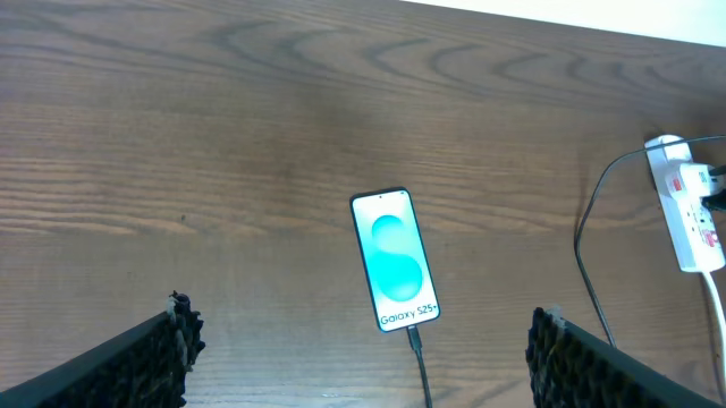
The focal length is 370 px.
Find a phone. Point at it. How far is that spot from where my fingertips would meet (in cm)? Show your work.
Where the fingertips would meet: at (362, 334), depth ≈ 9.5 cm
Phone: at (402, 289), depth ≈ 41.8 cm
Forward = object depth - fingertip depth = 41.8 - 9.5 = 32.3 cm
Right of the fingertips ≈ 4.2 cm
Down from the fingertips ≈ 6.3 cm
Straight-line distance = sqrt(forward^2 + right^2 + down^2) = sqrt(32.3^2 + 4.2^2 + 6.3^2) = 33.2 cm
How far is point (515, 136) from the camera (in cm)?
52.4
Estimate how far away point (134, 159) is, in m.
0.40
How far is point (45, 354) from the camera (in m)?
0.34
